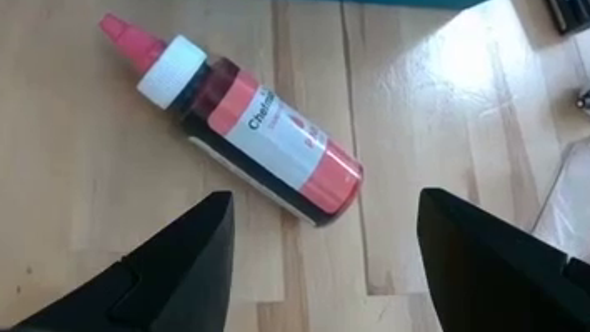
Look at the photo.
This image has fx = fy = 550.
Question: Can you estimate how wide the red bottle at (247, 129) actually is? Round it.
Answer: I'd put it at 3 cm.

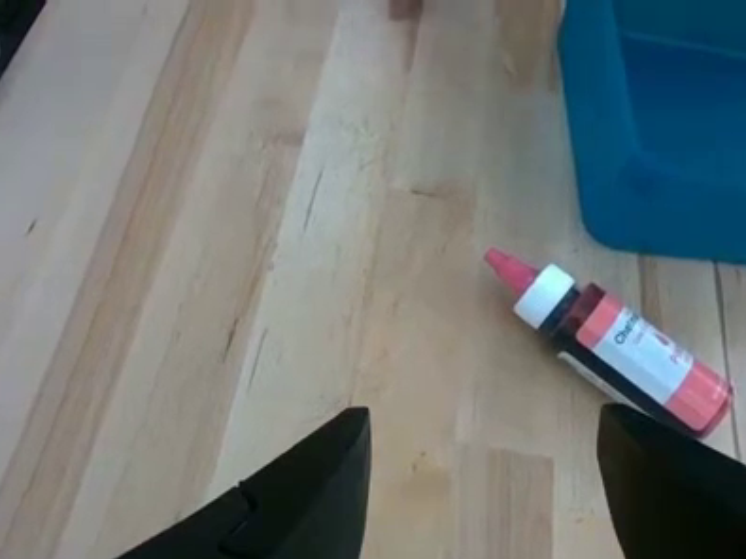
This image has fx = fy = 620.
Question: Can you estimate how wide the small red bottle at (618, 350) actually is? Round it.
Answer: I'd put it at 3 cm.

